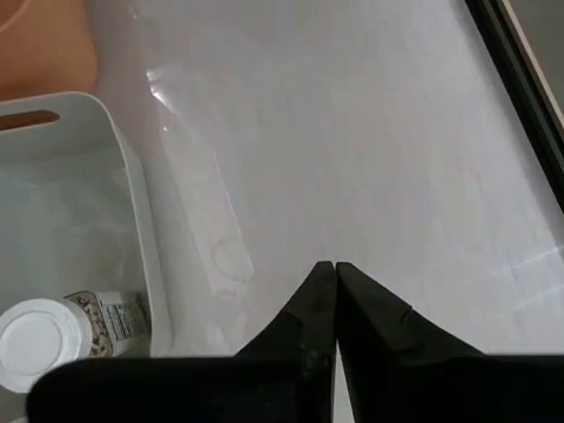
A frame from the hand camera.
Which is closer to where the photo was taken from, point <262, 74> or point <362, 286>?
Point <362, 286> sits closer.
Which is closer to where the photo was taken from, point <65, 277> or point <322, 85>?
Point <65, 277> sits closer.
Estimate the distance between the camera and point <483, 166>.
About 0.339 meters from the camera.
What is the distance between the camera and point <229, 89>?
0.340 meters or so.
How far does the camera sit from point <87, 68>?
About 0.301 meters from the camera.
Next, the distance between point <262, 74> and point <362, 286>.
Close to 0.296 meters.
